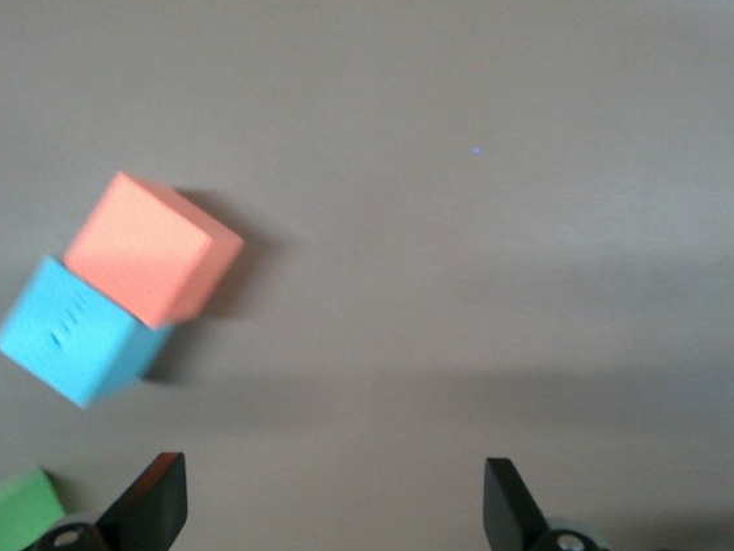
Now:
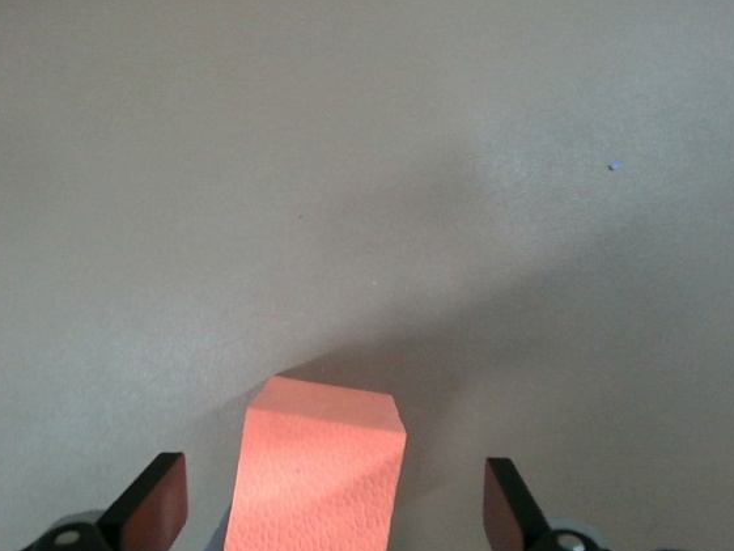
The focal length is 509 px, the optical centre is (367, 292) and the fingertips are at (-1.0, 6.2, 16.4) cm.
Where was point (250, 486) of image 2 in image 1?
[102, 227]
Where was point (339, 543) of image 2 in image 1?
[142, 292]
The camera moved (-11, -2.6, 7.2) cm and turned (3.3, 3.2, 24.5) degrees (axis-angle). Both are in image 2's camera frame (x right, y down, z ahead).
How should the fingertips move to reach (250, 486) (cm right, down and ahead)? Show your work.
Match in image 1: (102, 227)
Lens distortion: small
Corrected for the turn = (102, 227) rotated by (-3.3, -3.2, -24.5) degrees = (68, 379)
Disparity in x = 68 - 250 = -182 px
Pixels from centre = 68 - 367 = -299 px
Depth = (focal length * move right - pixels from centre * move ahead) / disparity = (509 * (-11) - (-299) * 7.2) / (-182) = (-5599 - (-2152.8)) / (-182) = -3446.2 / (-182) = 18.9 cm
Right of the camera = (x - centre x) * depth / focal length = (250 - 367) * 18.9 / 509 = -4.3 cm
Down from the camera = (y - centre y) * depth / focal length = (486 - 292) * 18.9 / 509 = 7.2 cm
From the fingertips = (right, down, depth) - fingertips = (-4.3, 7.2, 18.9) - (-1.0, 6.2, 16.4) = (-3.3, 1.0, 2.5) cm
Between the fingers? no
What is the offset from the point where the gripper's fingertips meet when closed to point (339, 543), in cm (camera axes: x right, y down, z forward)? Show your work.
Match in image 1: (142, 292)
Lens distortion: small
Corrected for the turn = (142, 292) rotated by (-3.3, -3.2, -24.5) degrees = (134, 423)
Disparity in x = 134 - 339 = -205 px
Pixels from centre = 134 - 367 = -233 px
Depth = (focal length * move right - pixels from centre * move ahead) / disparity = (509 * (-11) - (-233) * 7.2) / (-205) = (-5599 - (-1677.6)) / (-205) = -3921.4 / (-205) = 19.1 cm
Right of the camera = (x - centre x) * depth / focal length = (339 - 367) * 19.1 / 509 = -1.1 cm
Down from the camera = (y - centre y) * depth / focal length = (543 - 292) * 19.1 / 509 = 9.4 cm
From the fingertips = (right, down, depth) - fingertips = (-1.1, 9.4, 19.1) - (-1.0, 6.2, 16.4) = (-0.1, 3.2, 2.7) cm
Between the fingers? no
